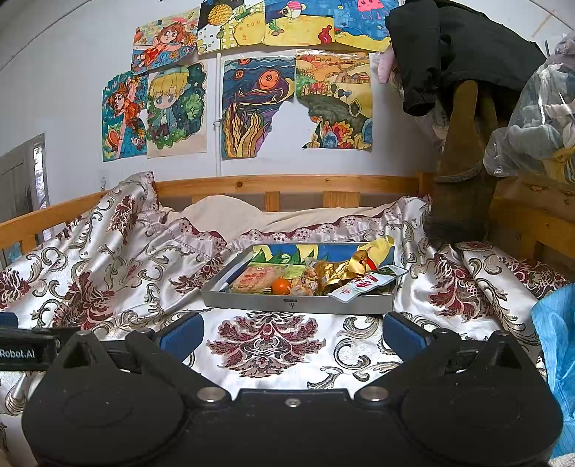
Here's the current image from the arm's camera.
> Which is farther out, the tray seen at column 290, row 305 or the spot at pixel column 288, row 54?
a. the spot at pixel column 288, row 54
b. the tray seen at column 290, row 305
a
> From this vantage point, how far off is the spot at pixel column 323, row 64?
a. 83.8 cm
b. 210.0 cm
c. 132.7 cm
a
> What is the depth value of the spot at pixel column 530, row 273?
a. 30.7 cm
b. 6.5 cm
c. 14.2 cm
a
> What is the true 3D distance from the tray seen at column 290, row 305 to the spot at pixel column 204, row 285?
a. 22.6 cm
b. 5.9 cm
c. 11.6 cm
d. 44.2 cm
a
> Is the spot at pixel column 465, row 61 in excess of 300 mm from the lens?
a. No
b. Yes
b
